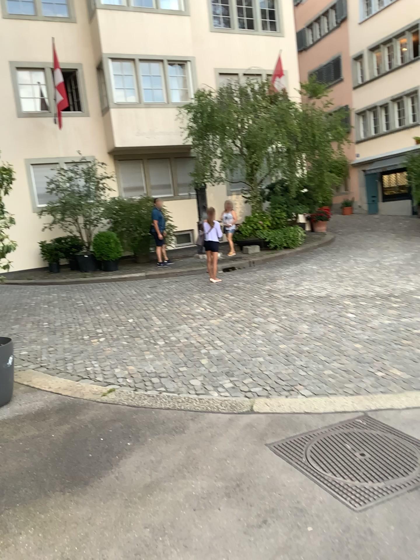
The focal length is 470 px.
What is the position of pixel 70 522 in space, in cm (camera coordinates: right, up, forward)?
(-70, -121, 231)

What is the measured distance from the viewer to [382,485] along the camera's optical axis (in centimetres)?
245

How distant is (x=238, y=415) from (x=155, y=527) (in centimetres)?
138

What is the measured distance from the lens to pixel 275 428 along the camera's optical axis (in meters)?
3.24

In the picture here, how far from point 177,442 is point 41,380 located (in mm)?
2007

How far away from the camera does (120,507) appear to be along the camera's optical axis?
94.6 inches

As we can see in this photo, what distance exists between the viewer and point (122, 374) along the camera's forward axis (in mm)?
4602

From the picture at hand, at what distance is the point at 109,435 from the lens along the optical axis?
3.30 meters

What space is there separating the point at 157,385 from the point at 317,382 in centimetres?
144

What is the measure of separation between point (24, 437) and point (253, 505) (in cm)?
185

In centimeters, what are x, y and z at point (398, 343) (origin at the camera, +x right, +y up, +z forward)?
(195, -68, 484)

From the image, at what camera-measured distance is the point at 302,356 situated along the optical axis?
476cm

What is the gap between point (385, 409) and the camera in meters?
3.46

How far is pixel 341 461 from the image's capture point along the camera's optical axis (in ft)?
8.91

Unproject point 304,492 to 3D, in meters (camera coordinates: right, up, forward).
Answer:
(0.49, -1.12, 2.43)

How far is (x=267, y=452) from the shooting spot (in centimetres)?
289
